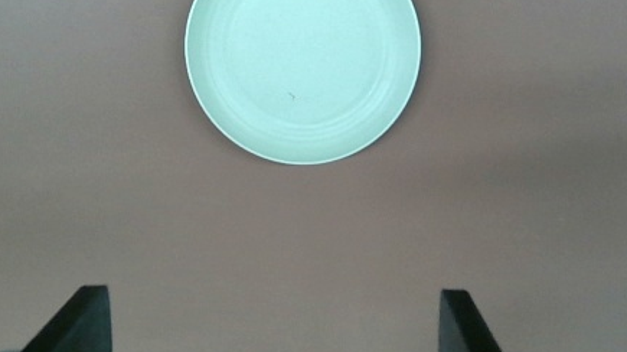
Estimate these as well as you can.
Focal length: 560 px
The gripper should point straight at the pale green plate at (303, 29). How far must it move in each in-plane direction? A rough figure will do.
Right: 0 cm and up: 8 cm.
Suppose you drive the end effector forward by 80 cm. Would you still come up short of the pale green plate at (303, 29)? Reply YES or NO.
NO.
